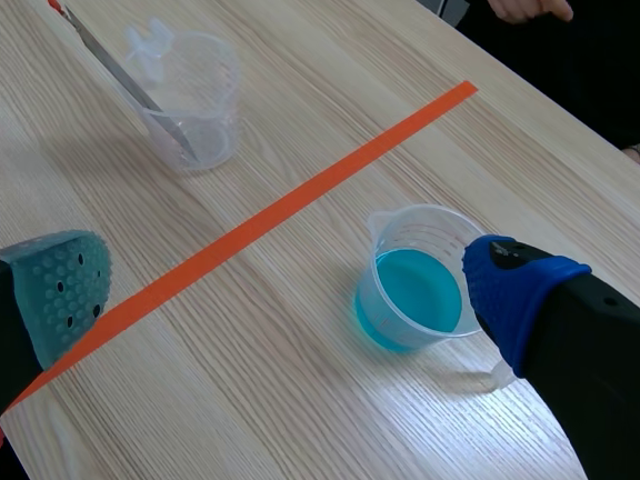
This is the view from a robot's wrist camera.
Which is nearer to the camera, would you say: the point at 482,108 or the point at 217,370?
The point at 217,370.
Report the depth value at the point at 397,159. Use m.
0.434 metres.
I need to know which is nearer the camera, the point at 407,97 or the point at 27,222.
The point at 27,222.
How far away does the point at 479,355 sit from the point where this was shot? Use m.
0.347 metres.
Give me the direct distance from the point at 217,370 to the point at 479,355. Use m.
0.206 metres.
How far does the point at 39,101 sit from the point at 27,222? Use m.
0.137 metres.
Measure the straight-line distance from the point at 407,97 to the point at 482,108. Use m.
0.087 metres.
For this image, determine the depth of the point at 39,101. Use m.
0.419 metres.
